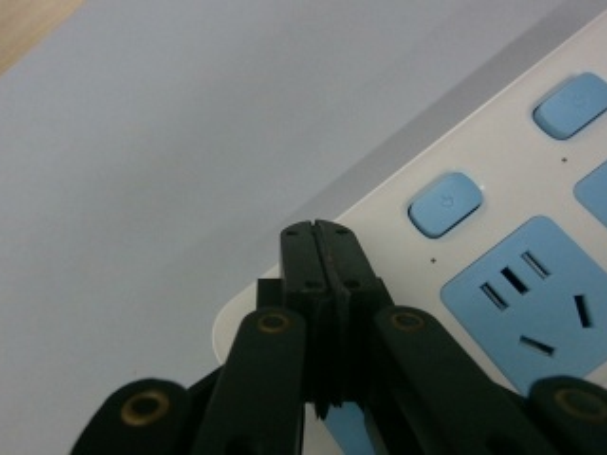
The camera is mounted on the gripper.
object length the blue button at <583, 99>: 19 mm
the blue button at <583, 99> measured width: 11 mm
the blue button at <583, 99> z distance from camera: 106 mm
depth reading for the white power strip: 107 mm
